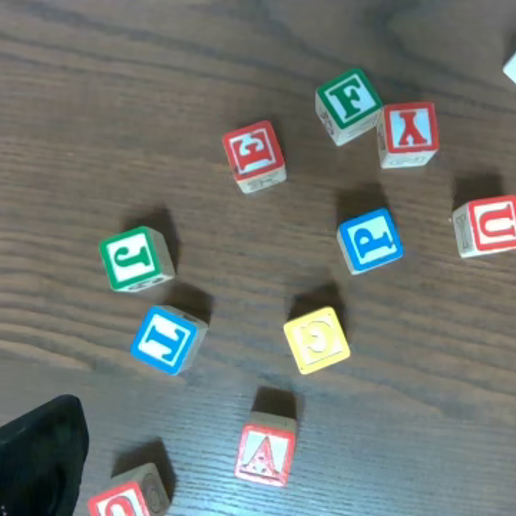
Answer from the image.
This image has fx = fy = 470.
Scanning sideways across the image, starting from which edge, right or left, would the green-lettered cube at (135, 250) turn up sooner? left
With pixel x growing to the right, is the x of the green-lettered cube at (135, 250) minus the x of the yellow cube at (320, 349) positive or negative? negative
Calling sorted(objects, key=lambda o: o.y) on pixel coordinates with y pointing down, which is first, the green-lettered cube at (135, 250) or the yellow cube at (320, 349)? the green-lettered cube
